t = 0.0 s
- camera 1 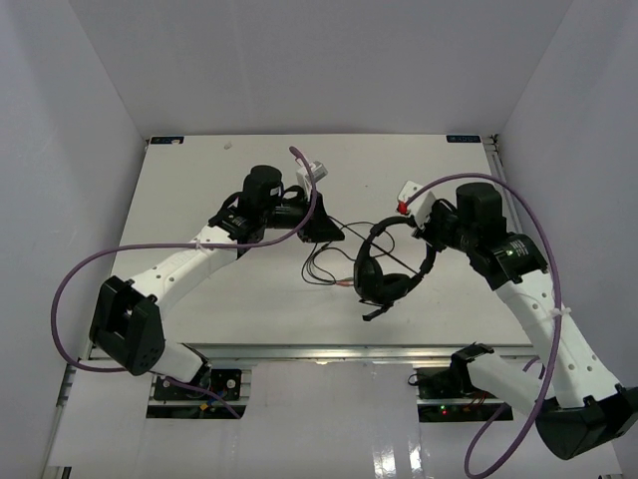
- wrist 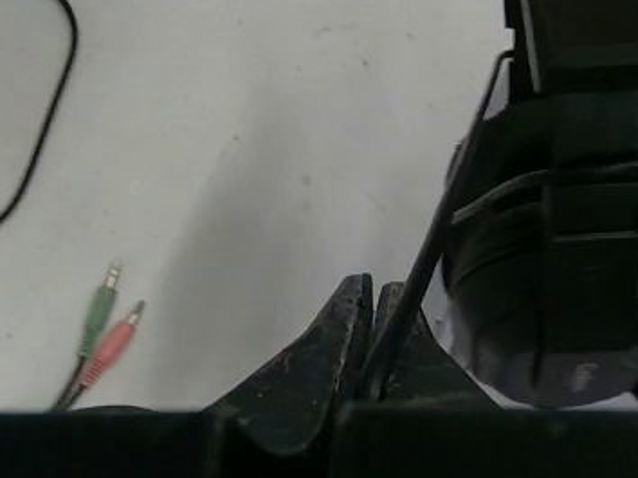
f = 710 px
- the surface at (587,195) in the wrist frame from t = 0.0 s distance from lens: 8.4 inches
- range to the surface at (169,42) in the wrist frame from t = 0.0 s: 15.6 inches
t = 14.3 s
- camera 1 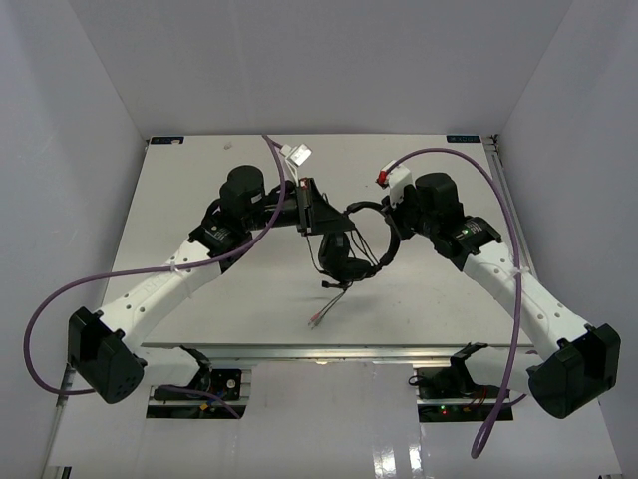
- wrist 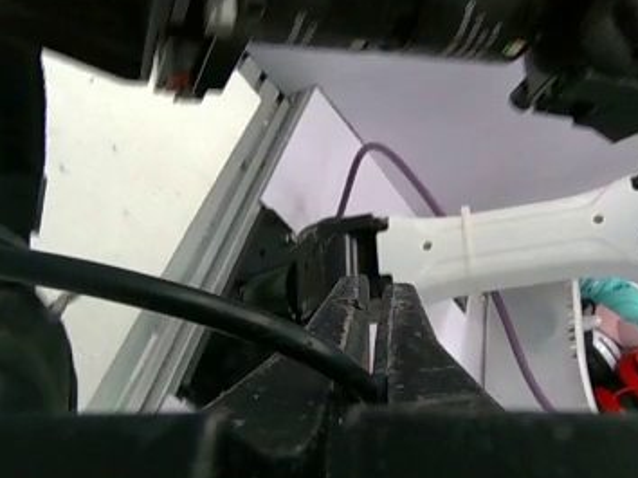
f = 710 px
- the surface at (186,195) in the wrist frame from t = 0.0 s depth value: 15.1 inches
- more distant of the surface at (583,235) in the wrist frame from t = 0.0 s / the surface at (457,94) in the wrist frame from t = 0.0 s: The surface at (457,94) in the wrist frame from t = 0.0 s
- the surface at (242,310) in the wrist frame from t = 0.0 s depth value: 15.2 inches
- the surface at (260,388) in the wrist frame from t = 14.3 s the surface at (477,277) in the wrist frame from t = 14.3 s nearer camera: The surface at (260,388) in the wrist frame from t = 14.3 s
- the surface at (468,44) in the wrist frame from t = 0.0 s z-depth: 20.8 inches
